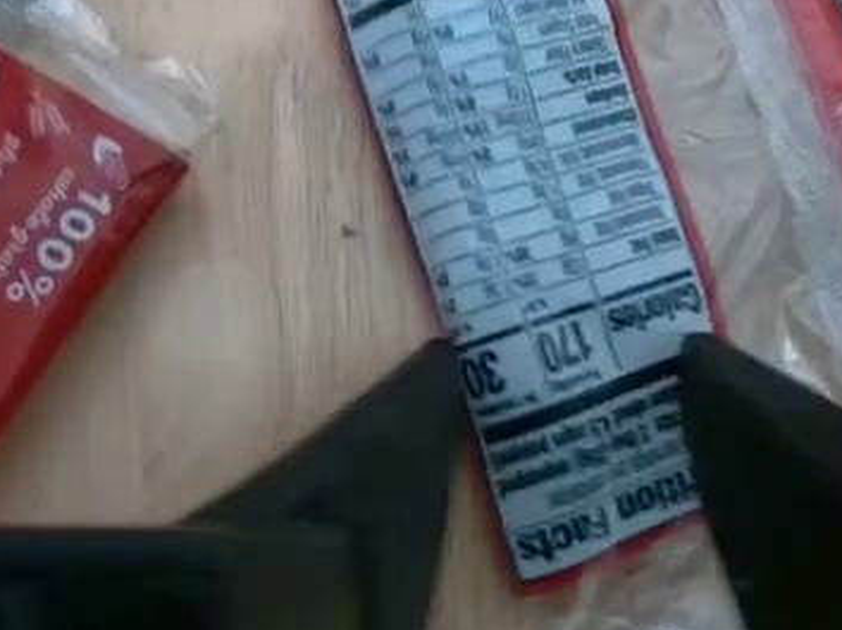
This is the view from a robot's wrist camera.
Query: In the image from the wrist camera, what shift lines the gripper up on the popcorn bag @ (707, 134)? Give it in cm. Round it. Number only. Positive means right and up.
Result: (+2, +3)
